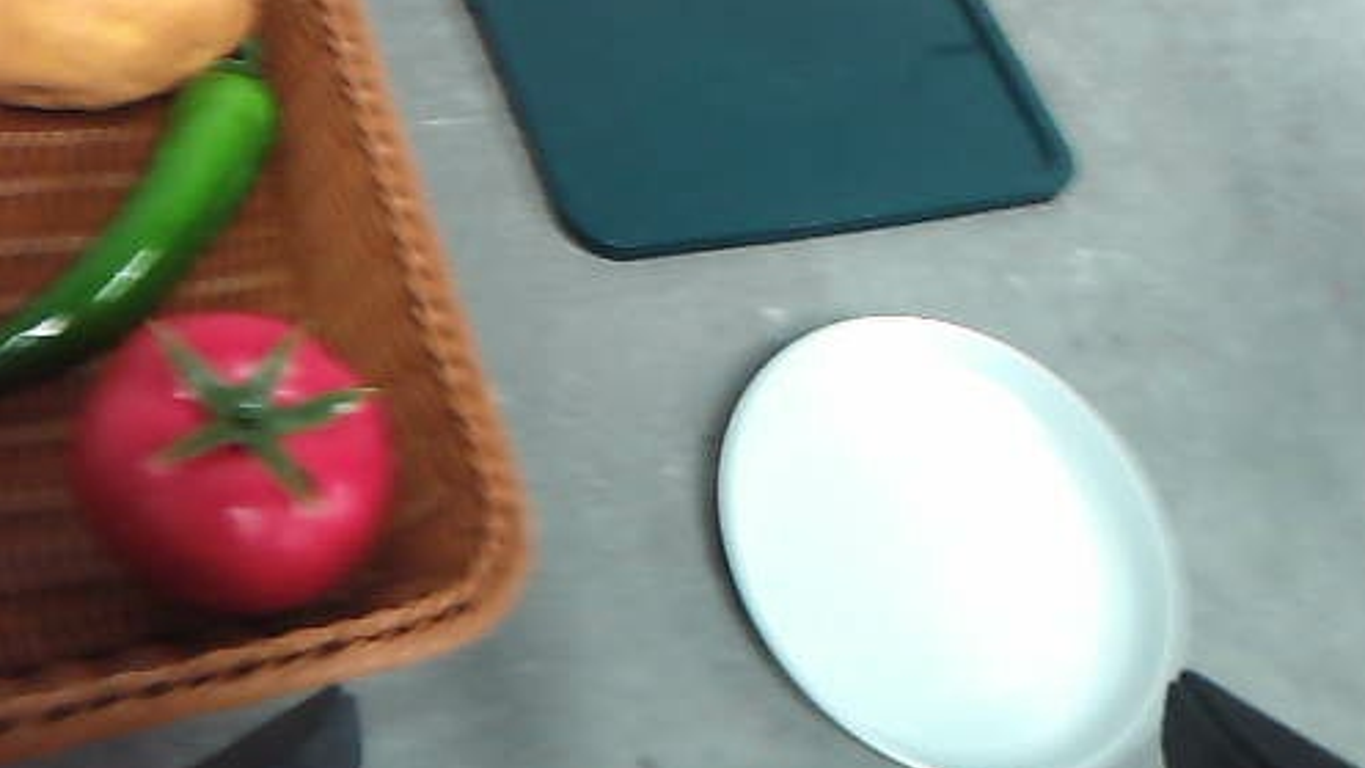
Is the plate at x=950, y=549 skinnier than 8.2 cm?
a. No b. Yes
a. No
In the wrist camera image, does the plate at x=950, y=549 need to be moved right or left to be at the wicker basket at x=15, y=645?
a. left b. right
a. left
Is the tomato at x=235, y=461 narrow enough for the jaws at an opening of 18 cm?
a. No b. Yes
b. Yes
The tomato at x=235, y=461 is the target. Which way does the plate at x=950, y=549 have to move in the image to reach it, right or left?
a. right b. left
b. left
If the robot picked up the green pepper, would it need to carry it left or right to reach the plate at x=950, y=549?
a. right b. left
a. right
